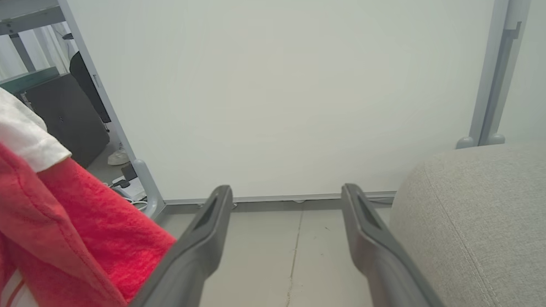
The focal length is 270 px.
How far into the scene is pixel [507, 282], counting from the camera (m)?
0.227 meters
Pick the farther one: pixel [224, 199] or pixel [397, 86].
Pixel [397, 86]
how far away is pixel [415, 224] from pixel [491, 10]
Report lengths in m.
0.507 meters
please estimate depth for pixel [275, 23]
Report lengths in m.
0.629 meters
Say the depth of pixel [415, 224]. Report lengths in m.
0.379 meters
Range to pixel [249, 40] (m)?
0.655 meters
